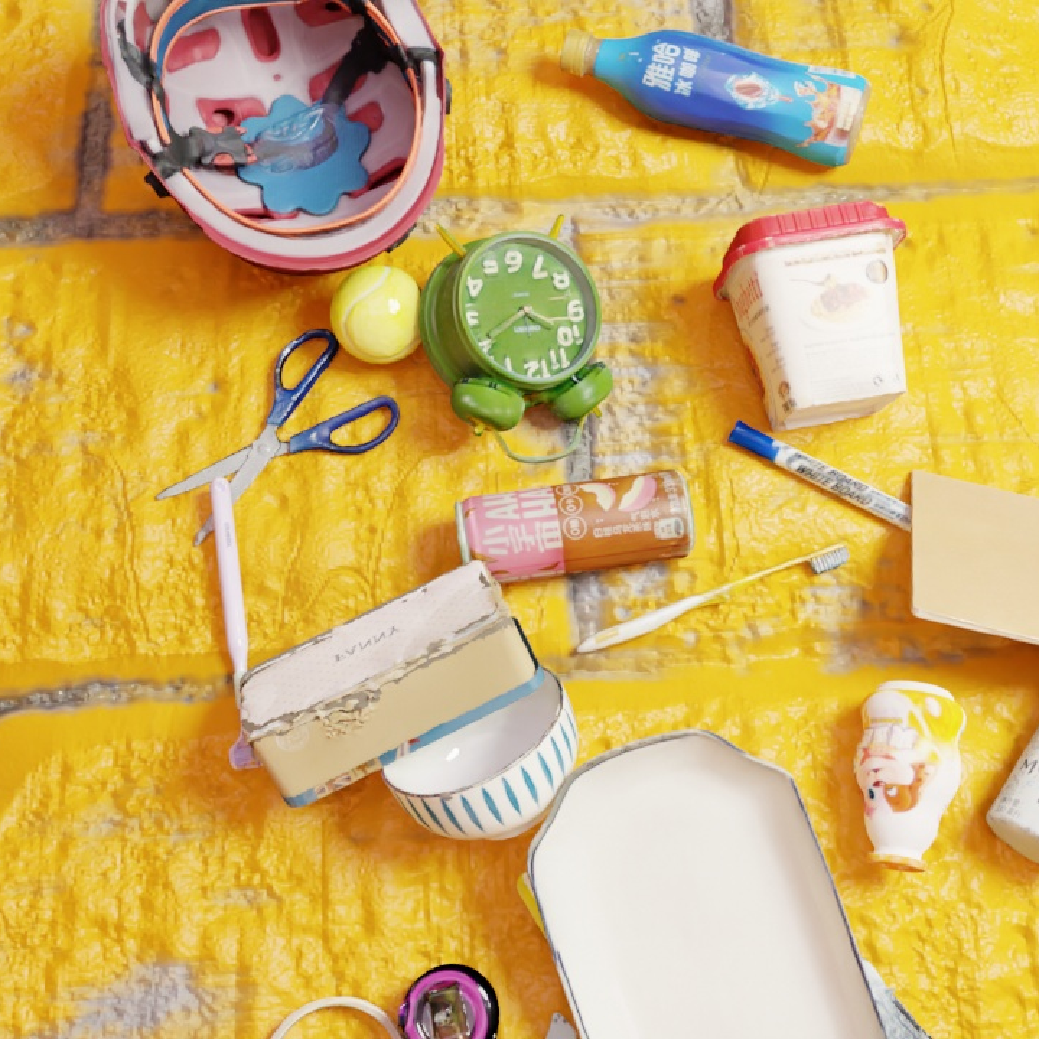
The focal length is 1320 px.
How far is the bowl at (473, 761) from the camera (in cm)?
77.8
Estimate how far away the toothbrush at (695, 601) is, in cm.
85.0
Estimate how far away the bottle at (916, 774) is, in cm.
79.2
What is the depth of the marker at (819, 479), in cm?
87.7
